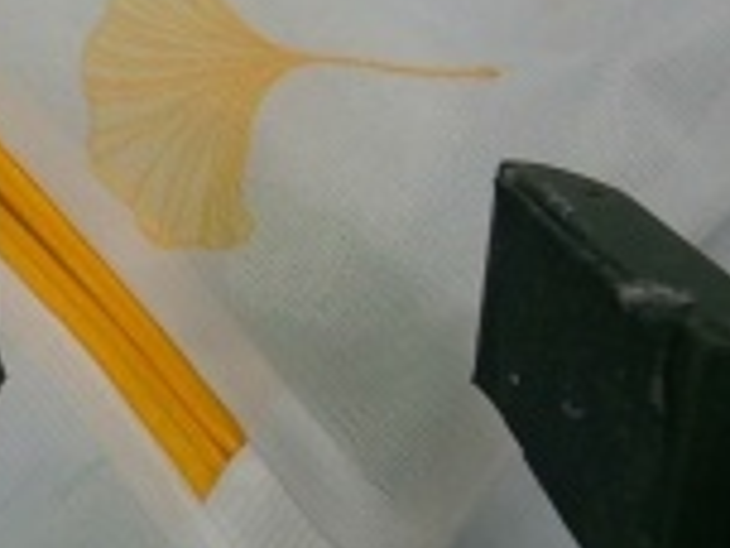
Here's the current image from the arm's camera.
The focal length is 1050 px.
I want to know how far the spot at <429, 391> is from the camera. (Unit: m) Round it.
It's roughly 0.15 m from the lens.
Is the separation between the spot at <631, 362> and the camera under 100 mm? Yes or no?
Yes
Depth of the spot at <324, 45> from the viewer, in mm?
Looks like 168 mm.
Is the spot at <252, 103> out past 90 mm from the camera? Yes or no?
Yes
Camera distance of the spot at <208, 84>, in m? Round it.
The depth is 0.17 m.
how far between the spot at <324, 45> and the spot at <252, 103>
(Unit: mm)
roughly 15 mm
